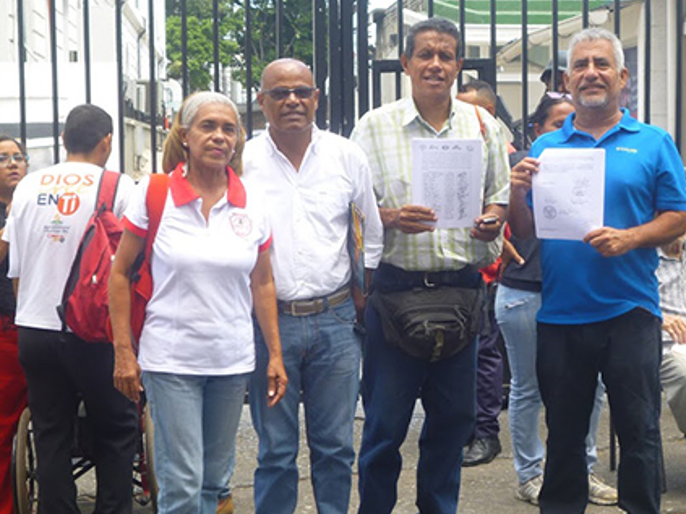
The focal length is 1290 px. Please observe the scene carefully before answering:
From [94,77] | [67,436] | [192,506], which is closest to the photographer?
[192,506]

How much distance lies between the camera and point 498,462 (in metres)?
6.41

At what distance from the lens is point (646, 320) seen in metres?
4.64

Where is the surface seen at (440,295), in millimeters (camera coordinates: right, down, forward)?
(347, 139, 4602)

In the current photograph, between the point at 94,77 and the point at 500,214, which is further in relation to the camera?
the point at 94,77

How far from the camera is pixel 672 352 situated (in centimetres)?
573

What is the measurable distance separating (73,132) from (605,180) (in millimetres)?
2105

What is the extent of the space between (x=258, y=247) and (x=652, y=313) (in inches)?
57.6

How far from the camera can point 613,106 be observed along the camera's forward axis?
4.64m

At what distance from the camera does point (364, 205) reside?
14.9ft

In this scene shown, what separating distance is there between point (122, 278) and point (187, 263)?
0.26 m

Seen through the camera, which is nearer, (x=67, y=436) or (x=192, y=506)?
(x=192, y=506)

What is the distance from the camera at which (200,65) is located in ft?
101

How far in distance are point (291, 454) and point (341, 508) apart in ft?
0.88

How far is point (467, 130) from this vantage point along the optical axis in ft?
15.6

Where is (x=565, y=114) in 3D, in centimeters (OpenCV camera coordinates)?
(100, -64, 578)

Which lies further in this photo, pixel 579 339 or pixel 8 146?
pixel 8 146

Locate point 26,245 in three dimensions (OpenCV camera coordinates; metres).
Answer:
(-1.22, -0.04, 5.03)

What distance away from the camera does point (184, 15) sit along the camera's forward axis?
656cm

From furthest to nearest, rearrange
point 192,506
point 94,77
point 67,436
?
1. point 94,77
2. point 67,436
3. point 192,506

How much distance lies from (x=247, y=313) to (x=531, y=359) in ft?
6.10

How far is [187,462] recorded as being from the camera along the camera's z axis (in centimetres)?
416

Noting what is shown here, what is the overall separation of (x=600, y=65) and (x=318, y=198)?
112 cm
